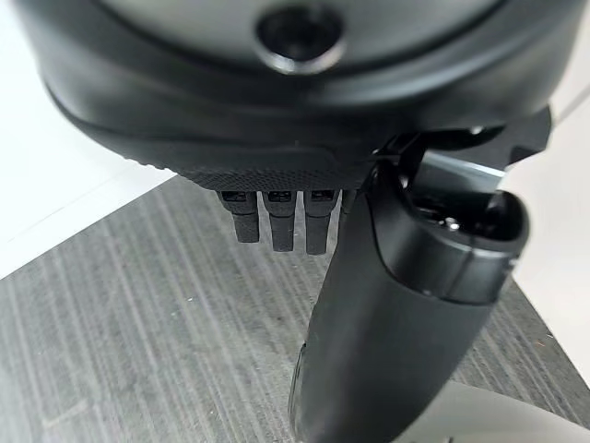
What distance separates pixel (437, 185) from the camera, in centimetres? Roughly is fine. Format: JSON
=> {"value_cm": 6}
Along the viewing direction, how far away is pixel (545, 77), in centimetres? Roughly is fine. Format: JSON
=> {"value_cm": 5}
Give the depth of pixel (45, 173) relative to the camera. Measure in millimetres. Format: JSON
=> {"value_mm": 553}
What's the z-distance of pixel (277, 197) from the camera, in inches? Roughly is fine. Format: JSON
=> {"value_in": 4}
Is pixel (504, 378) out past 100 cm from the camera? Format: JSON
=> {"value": false}
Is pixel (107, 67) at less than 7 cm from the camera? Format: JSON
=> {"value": true}
